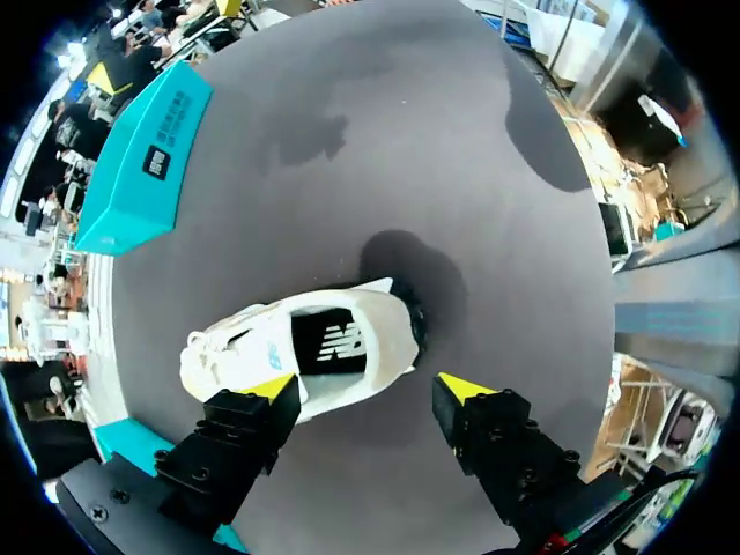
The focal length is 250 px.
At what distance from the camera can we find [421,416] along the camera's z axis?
228mm

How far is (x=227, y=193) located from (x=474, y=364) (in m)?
0.383

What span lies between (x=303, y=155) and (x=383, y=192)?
4.77 inches

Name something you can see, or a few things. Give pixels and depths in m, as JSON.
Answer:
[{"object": "desk", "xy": [463, 175], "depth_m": 0.242}]

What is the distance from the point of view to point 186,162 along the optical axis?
0.321 m

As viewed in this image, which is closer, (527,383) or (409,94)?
(527,383)

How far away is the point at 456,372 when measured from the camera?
0.744 ft

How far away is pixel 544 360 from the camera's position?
0.689ft

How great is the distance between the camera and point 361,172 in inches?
10.29

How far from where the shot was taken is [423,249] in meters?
0.243

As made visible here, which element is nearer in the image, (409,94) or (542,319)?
(542,319)

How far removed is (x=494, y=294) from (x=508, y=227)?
0.076 metres

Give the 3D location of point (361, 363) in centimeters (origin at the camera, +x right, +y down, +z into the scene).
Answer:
(-0.5, 6.8, 19.8)

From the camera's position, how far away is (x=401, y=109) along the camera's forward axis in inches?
10.27

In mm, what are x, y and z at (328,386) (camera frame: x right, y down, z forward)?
(-30, 81, 178)

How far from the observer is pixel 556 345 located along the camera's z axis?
0.685 ft

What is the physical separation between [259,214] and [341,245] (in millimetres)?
120

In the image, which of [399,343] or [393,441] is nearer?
[399,343]
